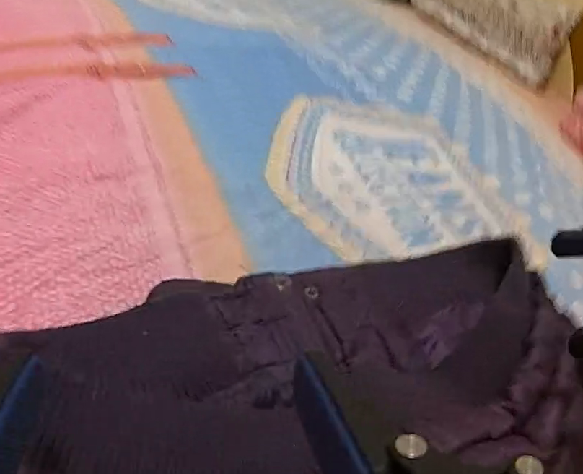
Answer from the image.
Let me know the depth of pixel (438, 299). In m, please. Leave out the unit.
0.29
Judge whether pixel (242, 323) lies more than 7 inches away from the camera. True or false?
true
